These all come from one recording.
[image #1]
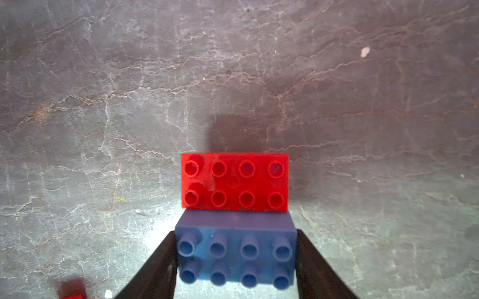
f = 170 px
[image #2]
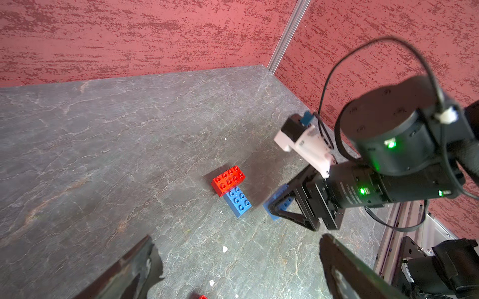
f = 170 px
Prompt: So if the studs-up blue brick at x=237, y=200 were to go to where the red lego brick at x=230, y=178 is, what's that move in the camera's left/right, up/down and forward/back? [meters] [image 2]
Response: 0.013 m left, then 0.040 m up, then 0.001 m forward

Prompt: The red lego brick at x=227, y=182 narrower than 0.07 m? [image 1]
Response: Yep

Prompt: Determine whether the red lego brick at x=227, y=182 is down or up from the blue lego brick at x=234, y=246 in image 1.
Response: Up

